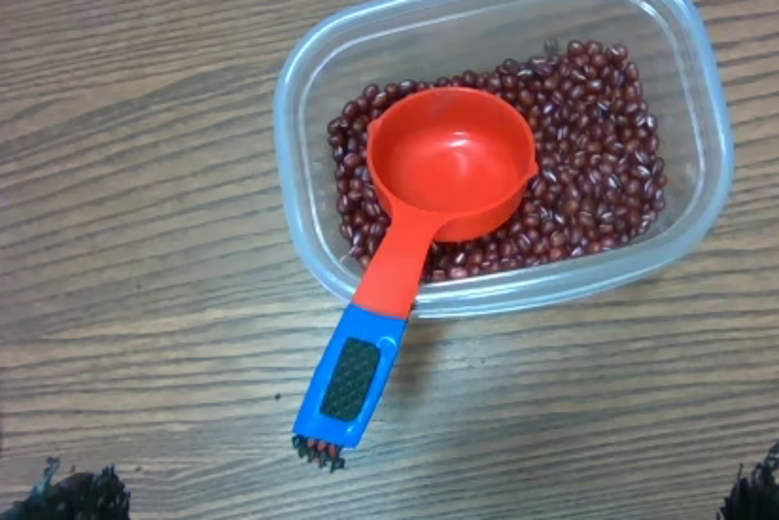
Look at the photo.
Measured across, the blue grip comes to 2.2cm.
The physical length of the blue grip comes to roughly 4.3cm.
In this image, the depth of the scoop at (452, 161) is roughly 26.1cm.
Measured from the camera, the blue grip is 20.0cm away.
